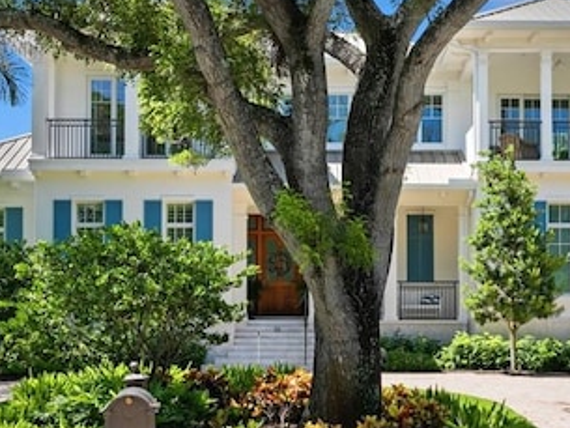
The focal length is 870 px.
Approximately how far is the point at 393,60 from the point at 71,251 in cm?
472

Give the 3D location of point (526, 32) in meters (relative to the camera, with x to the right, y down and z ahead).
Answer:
(5.62, -4.21, 20.17)

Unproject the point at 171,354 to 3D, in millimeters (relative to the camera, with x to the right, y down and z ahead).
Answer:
(-1485, 1834, 11337)

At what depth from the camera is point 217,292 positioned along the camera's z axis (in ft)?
36.3

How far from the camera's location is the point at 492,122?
20.9 m

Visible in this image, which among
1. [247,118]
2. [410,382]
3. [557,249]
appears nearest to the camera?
[247,118]

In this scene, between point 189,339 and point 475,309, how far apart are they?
8.79 m

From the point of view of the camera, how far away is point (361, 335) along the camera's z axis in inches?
361

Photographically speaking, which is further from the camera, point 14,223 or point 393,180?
point 14,223

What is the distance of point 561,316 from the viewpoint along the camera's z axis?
19971 mm

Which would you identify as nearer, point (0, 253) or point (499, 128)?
point (0, 253)

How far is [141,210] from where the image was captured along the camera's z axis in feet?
66.5

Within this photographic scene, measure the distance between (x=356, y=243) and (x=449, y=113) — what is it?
50.4 ft

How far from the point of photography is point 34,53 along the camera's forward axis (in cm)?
1914

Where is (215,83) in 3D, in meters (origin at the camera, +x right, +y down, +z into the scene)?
(-0.69, -1.30, 8.75)

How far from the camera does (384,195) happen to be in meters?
9.58

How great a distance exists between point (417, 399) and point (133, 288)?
3.64m

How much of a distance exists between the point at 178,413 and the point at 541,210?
13193 mm

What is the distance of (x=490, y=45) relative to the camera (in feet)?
67.4

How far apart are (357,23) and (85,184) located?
11702 millimetres

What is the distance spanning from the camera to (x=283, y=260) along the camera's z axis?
22.3 m

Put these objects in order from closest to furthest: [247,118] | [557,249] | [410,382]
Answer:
[247,118], [410,382], [557,249]

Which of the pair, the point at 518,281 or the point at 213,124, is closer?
the point at 213,124
